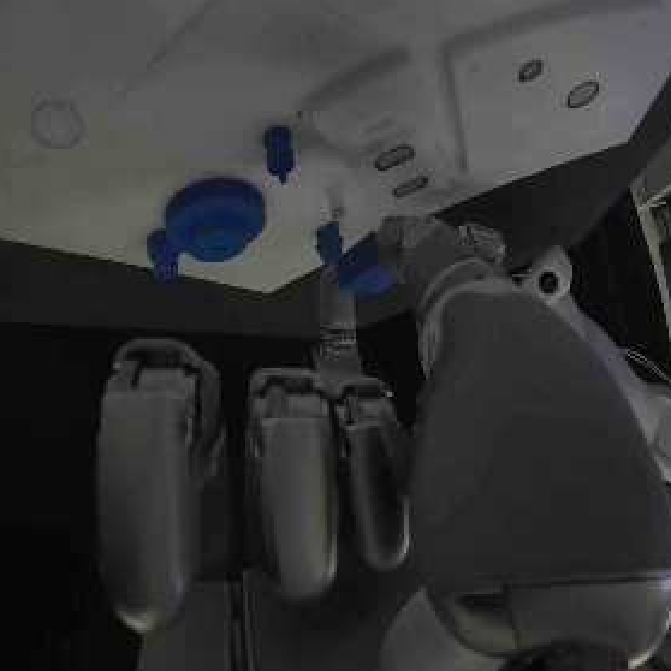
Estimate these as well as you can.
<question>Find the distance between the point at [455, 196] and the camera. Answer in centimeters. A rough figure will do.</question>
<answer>25</answer>
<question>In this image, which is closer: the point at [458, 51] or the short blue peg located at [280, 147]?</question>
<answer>point at [458, 51]</answer>
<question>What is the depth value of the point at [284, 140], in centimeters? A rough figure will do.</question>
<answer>15</answer>
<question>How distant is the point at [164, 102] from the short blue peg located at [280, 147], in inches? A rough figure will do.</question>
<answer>2</answer>
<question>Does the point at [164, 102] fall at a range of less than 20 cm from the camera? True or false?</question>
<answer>True.</answer>
